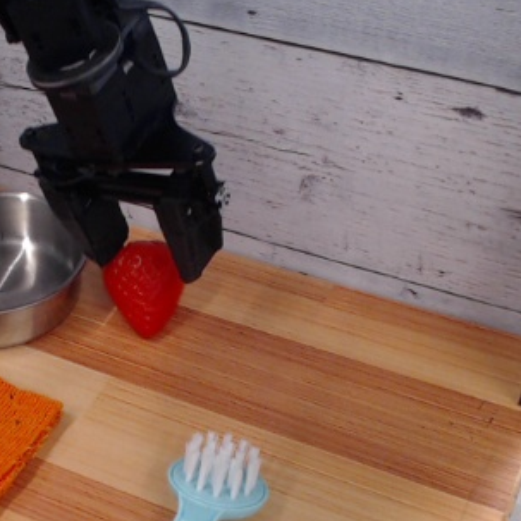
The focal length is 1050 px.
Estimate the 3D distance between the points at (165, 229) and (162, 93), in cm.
5.7
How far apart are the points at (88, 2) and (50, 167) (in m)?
0.09
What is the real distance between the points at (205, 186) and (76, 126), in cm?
5.9
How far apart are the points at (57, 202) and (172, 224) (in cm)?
6.4
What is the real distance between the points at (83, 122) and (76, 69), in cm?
2.7
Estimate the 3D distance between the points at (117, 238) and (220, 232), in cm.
6.1
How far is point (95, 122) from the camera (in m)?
0.42
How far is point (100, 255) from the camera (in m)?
0.50
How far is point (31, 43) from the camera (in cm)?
40.1
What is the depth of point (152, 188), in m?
0.45
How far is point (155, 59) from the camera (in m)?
0.43
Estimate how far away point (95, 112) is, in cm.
41.7
